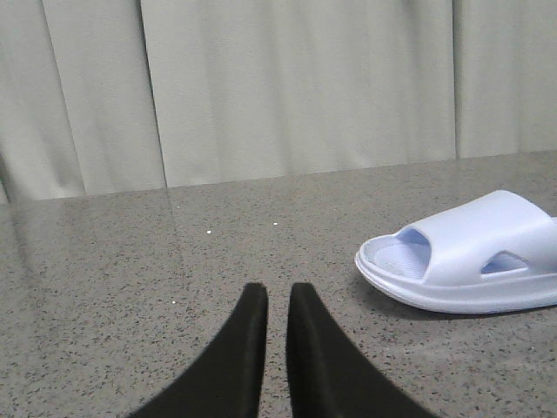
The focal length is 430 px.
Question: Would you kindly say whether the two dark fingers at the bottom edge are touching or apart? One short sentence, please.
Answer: The two dark fingers are slightly apart.

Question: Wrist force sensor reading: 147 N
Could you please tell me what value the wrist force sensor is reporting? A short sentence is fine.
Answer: The wrist force sensor is reporting 147 N.

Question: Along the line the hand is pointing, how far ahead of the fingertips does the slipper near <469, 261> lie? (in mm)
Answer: 144 mm

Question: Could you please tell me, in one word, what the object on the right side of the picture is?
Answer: Slipper

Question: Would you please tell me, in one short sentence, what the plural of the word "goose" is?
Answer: The plural of "goose" is "geese".

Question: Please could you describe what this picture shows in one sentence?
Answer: A pale slipper lies on a speckled grey-brown surface in front of a whitish backdrop, with two dark gripper fingers at the bottom edge.

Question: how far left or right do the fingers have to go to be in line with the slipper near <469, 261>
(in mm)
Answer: right: 124 mm

